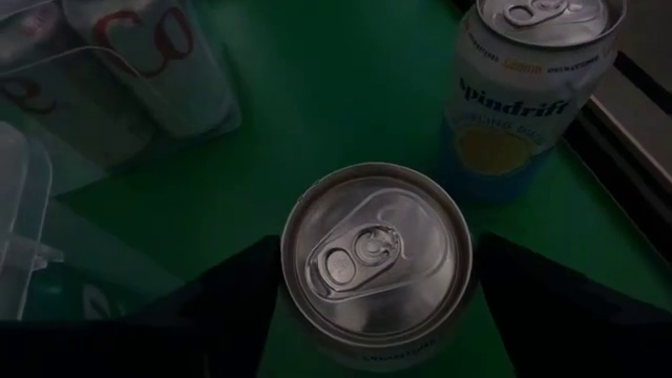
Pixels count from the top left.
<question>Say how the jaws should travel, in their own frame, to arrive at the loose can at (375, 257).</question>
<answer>right 1 mm, down 1 mm, back 4 mm</answer>
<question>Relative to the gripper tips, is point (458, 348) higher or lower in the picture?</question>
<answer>lower</answer>
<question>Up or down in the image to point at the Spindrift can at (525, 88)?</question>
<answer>up</answer>
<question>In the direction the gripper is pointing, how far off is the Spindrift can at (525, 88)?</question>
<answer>51 mm</answer>
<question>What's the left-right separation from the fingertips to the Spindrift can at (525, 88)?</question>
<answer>right 66 mm</answer>
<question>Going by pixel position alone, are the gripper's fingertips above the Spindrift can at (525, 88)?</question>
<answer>no</answer>
